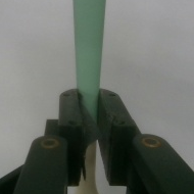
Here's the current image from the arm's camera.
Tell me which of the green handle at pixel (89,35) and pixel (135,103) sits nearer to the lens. the green handle at pixel (89,35)
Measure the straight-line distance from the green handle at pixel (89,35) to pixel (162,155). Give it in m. 0.047 m
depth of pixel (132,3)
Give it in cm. 20.5 cm
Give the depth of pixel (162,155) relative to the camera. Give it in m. 0.069 m
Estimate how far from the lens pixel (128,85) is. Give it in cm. 18.7 cm
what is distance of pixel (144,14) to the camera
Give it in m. 0.202 m
